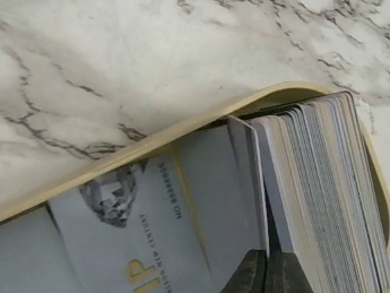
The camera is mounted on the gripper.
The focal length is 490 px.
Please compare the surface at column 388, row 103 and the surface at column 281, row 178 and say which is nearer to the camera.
The surface at column 281, row 178
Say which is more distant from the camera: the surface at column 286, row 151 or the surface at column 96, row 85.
The surface at column 96, row 85
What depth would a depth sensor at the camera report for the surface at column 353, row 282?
About 17.7 centimetres
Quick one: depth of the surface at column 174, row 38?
About 22.4 centimetres
